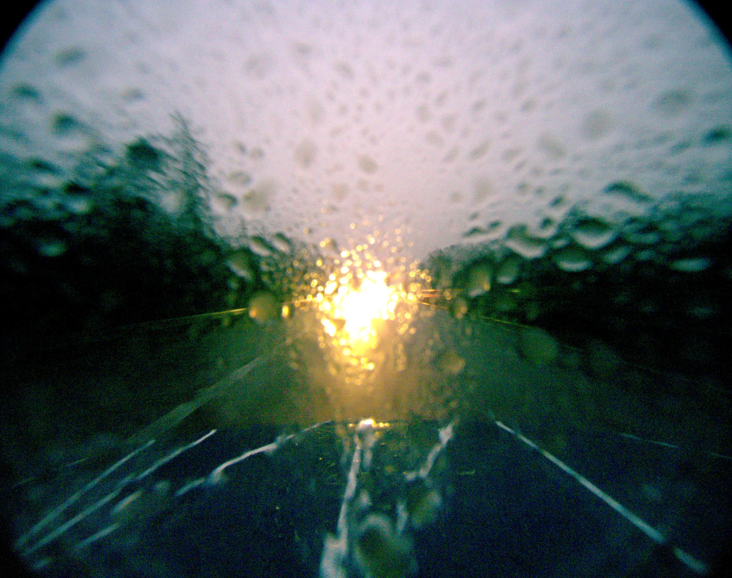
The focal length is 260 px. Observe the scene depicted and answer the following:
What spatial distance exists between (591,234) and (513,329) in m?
45.0

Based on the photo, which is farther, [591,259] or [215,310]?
[591,259]

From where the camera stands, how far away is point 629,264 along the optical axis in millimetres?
30891

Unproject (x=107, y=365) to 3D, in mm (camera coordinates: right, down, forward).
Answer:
(-6410, 1821, 6338)

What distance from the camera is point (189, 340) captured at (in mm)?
9451

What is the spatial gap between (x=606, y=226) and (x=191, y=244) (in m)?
69.0

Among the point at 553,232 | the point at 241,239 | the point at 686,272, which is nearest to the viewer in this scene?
the point at 686,272

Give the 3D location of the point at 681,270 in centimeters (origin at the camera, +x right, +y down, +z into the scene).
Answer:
(3260, -225, 2671)

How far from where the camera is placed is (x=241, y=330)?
1175 cm

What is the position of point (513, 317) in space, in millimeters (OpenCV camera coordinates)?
(6042, 1074, 10610)

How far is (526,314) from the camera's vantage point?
1232 centimetres

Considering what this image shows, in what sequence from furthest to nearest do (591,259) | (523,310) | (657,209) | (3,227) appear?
(657,209) → (591,259) → (3,227) → (523,310)

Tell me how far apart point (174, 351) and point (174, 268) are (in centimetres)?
3631

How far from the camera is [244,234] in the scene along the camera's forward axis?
77345 millimetres

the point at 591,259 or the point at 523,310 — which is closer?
the point at 523,310

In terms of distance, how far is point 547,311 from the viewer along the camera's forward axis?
9.42 meters

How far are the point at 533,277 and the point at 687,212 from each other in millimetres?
20690

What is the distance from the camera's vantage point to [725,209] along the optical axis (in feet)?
99.7

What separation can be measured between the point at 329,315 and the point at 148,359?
422 inches

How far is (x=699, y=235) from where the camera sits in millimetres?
33339

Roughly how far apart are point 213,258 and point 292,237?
159ft

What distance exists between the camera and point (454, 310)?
1745cm

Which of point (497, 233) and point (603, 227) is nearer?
point (603, 227)
